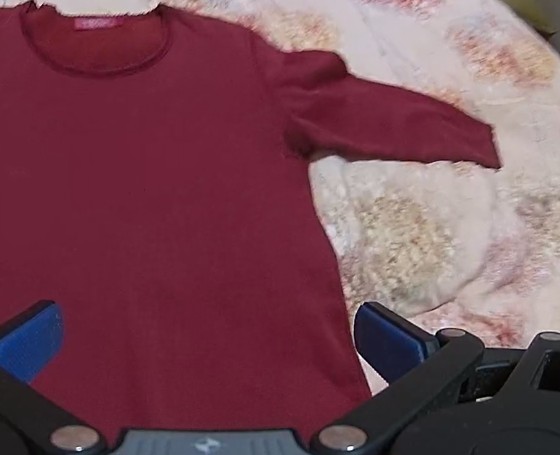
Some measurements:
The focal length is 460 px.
**the depth at the spot at pixel (x=42, y=278)? Use a full sentence.**
From where the picture was taken, the spot at pixel (x=42, y=278) is about 32.5 centimetres away.

**Guess how far the spot at pixel (x=76, y=181) is from the lens. Use a full sentence.**
The camera sees the spot at pixel (x=76, y=181) at a depth of 37.1 centimetres.

**Which one is more distant from the lens: the spot at pixel (x=423, y=372) or the spot at pixel (x=447, y=242)? Use a full sentence.**
Depth comparison of the spot at pixel (x=423, y=372) and the spot at pixel (x=447, y=242): the farther is the spot at pixel (x=447, y=242).

**How far into the scene is the spot at pixel (x=70, y=12), counting from the camera? Use a full sentence.**
Looking through the camera, the spot at pixel (x=70, y=12) is about 43.2 centimetres away.

**What distance separates the spot at pixel (x=70, y=12) from the spot at pixel (x=76, y=181)? Use a full sentence.**
The direct distance between the spot at pixel (x=70, y=12) and the spot at pixel (x=76, y=181) works out to 22.0 centimetres.

**Estimate the camera's range to the spot at pixel (x=178, y=90). Use a full sentence.**
The z-distance from the camera to the spot at pixel (x=178, y=90) is 45.3 centimetres.

**Say whether the spot at pixel (x=32, y=80) is located less than 27 centimetres from the camera that shot this.**
No

**I need the actual distance from the spot at pixel (x=447, y=242) to the spot at pixel (x=178, y=90), not the on-screen one. Use a full sentence.**
Measured in 3D, the distance from the spot at pixel (x=447, y=242) to the spot at pixel (x=178, y=90) is 37.4 centimetres.

